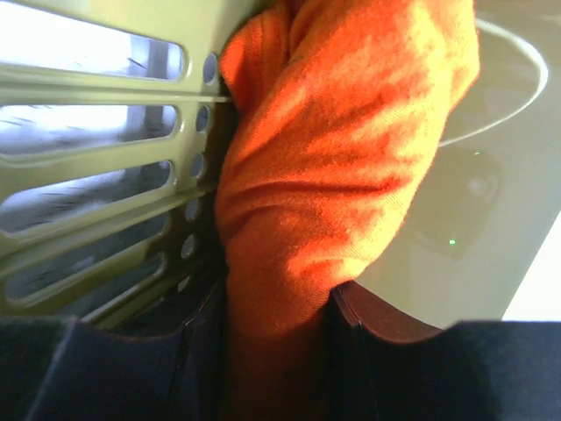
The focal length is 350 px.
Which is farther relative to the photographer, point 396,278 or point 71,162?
point 396,278

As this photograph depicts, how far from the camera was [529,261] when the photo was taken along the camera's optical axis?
196mm

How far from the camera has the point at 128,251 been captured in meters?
0.103

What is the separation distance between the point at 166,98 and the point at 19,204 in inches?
1.76

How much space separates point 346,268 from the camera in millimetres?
101

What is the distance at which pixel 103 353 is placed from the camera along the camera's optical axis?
1.46 inches

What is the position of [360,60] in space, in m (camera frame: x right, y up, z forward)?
(0.022, 0.042, 0.093)

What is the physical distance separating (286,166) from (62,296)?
6.7cm

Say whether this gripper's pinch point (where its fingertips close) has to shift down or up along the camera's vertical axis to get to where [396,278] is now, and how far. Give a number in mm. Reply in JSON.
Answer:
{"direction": "down", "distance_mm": 22}

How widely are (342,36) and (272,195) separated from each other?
48mm

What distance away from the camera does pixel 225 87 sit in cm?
11.6

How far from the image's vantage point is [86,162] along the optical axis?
0.079 meters

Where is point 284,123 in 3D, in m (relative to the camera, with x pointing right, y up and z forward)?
(0.001, 0.027, 0.101)

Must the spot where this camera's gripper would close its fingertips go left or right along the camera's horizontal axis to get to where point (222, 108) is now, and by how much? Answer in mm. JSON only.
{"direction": "left", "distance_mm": 19}

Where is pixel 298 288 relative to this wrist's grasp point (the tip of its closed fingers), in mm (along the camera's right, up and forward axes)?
(6, -2, -52)

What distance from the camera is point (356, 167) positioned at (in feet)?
0.316

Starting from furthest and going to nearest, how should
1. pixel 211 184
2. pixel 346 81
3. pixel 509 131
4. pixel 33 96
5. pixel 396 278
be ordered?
pixel 396 278 > pixel 509 131 > pixel 211 184 > pixel 346 81 > pixel 33 96

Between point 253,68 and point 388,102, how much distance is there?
0.044m

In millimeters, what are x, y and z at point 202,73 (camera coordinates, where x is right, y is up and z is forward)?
(-24, 42, 103)

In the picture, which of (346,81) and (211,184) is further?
(211,184)

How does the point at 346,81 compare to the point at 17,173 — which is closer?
the point at 17,173

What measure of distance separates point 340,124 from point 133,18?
57 millimetres

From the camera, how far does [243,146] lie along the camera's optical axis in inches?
4.07

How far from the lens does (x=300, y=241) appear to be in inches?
3.82

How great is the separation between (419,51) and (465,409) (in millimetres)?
89

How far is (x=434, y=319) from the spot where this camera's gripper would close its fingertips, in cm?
13.1

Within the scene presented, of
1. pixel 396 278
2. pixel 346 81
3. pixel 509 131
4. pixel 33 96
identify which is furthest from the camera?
pixel 396 278
